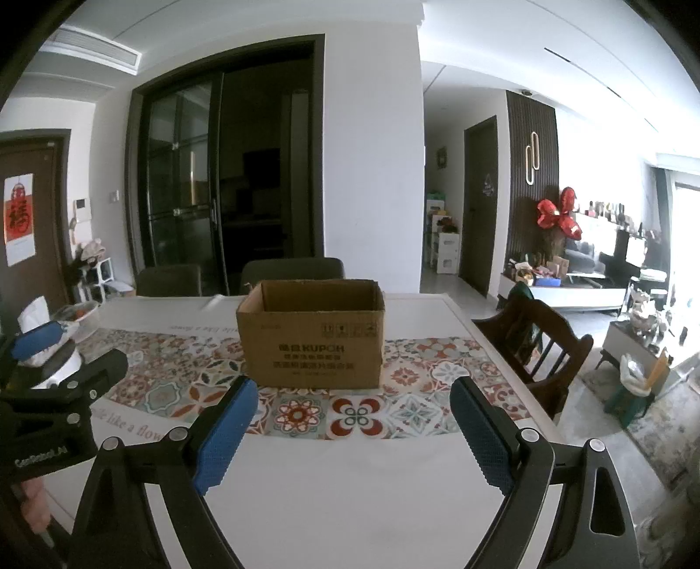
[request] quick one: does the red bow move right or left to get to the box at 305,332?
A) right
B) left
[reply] B
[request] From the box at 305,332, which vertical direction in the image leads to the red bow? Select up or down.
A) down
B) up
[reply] B
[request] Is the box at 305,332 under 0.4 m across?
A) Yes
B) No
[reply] A
